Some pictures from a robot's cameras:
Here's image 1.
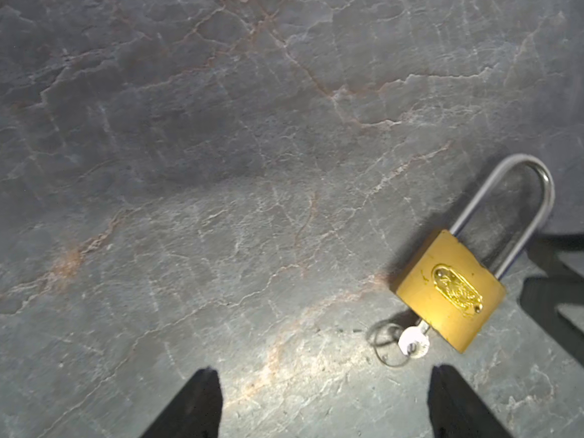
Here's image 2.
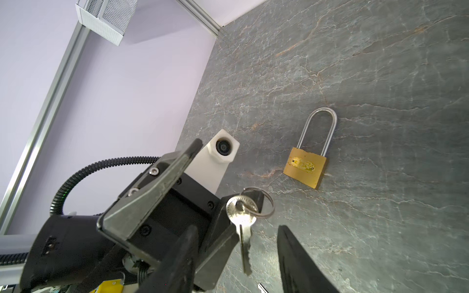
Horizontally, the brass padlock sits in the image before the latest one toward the right.
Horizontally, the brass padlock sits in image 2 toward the right.
